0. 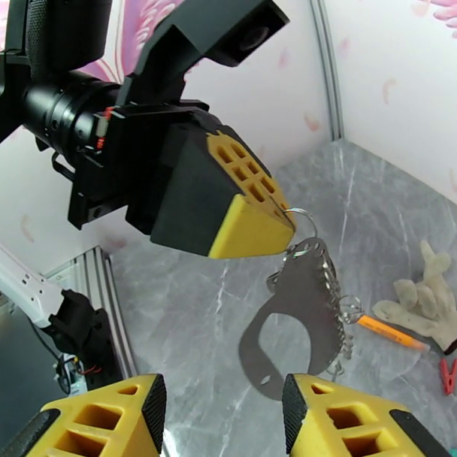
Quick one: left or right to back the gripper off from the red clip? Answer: left
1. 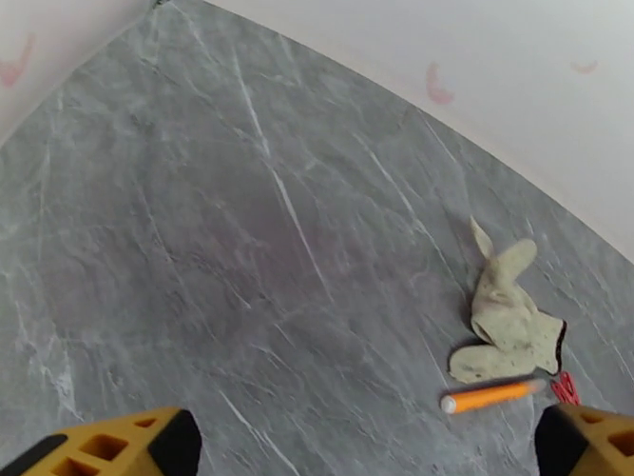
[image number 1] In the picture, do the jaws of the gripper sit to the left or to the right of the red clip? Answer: left
